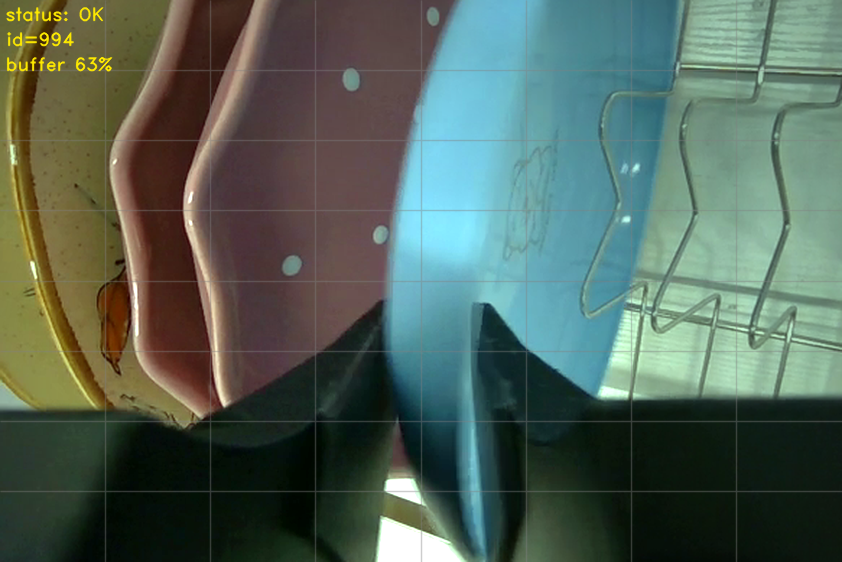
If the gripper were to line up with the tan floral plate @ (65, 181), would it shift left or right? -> left
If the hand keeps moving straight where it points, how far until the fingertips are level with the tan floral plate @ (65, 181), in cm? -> 2.0
